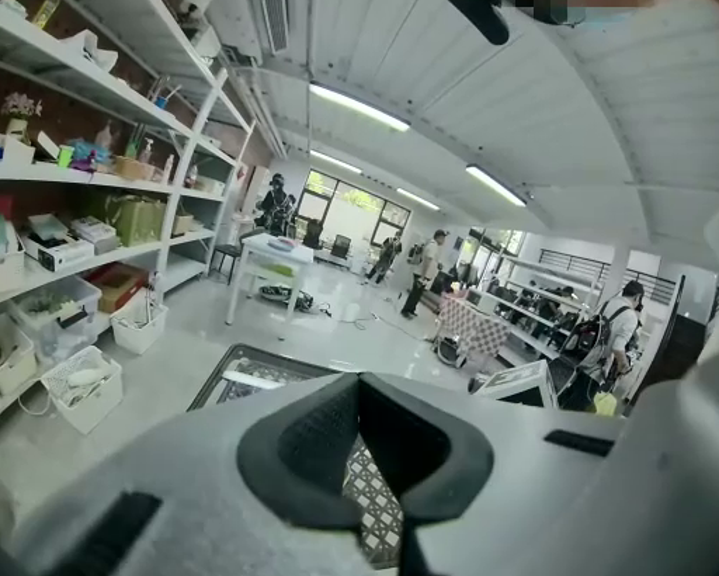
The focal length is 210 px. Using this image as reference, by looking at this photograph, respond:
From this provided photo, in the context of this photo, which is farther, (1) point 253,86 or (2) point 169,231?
(1) point 253,86

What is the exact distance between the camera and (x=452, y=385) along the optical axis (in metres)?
2.207

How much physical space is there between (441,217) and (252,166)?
4479 millimetres

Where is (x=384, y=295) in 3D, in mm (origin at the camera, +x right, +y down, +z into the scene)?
(558, 179, 4797)

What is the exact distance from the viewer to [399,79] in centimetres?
166.1

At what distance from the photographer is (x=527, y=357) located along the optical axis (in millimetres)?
3572

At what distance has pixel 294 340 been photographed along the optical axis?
6.516 ft

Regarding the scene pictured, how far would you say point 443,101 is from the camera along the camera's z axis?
178.1 centimetres

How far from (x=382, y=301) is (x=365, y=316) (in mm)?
1161

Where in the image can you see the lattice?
(371, 503)

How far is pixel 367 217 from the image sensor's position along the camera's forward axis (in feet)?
14.785

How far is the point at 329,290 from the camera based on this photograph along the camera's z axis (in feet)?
12.510

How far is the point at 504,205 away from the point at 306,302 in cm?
436.4

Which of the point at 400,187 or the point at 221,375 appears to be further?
the point at 400,187

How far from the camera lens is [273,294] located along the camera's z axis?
254.4 centimetres

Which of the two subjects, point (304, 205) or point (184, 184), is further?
point (304, 205)

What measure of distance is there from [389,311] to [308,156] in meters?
3.847

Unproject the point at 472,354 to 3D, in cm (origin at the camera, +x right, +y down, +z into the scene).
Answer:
(164.9, 99.7, 286.7)
